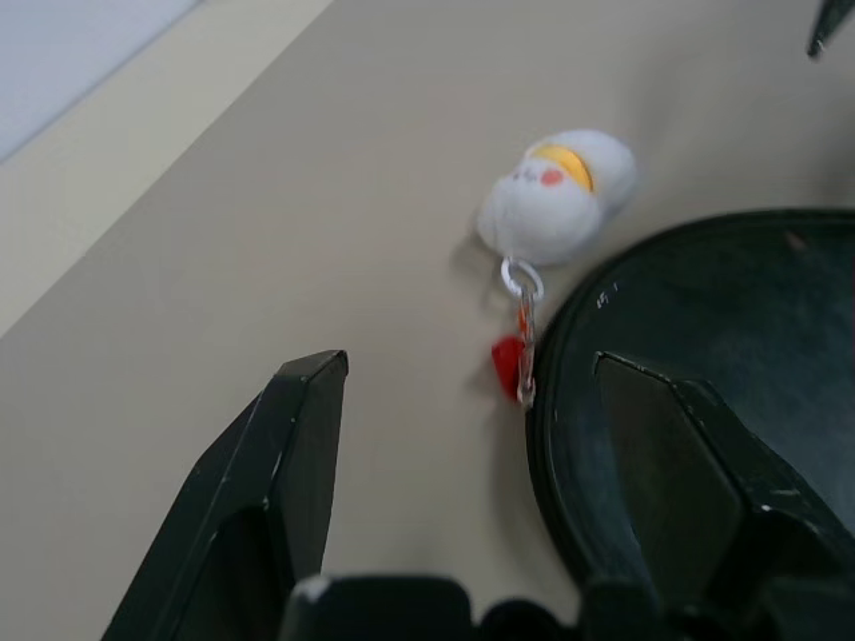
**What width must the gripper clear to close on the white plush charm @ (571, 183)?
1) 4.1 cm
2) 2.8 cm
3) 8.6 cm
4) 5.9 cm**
1

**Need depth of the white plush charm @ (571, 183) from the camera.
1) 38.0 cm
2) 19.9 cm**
2

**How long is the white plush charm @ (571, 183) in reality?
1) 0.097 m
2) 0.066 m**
2

